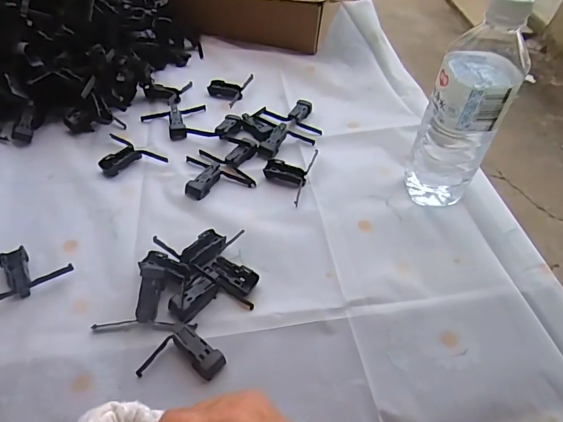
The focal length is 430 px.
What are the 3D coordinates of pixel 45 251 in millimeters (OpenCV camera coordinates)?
(-218, 37, 389)

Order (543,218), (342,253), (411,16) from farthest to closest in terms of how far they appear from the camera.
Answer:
1. (411,16)
2. (543,218)
3. (342,253)

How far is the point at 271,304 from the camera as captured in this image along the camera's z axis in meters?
0.372

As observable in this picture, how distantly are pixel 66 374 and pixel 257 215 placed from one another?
218 mm

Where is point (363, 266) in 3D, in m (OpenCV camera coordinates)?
(0.077, 0.053, 0.403)

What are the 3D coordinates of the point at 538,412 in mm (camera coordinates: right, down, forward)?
(189, 148, 315)

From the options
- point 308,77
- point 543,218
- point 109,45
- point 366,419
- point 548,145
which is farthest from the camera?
point 548,145

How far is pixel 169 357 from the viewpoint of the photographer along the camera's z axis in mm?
334

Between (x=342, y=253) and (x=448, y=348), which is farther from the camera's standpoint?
(x=342, y=253)

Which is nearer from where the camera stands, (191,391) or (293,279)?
(191,391)

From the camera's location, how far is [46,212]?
1.385 feet

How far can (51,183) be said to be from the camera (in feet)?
1.479

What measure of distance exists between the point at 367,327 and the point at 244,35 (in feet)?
1.674

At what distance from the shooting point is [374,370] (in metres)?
0.331

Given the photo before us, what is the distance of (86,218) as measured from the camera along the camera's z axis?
42.1cm

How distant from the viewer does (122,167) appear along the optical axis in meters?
0.467

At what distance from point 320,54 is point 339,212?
1.121ft

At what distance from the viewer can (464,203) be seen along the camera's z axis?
1.529 ft

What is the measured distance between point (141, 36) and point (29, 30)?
0.138m

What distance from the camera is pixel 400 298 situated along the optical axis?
15.04 inches

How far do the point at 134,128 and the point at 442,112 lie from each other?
354mm

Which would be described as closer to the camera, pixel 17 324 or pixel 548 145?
pixel 17 324

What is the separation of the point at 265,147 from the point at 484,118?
0.232m
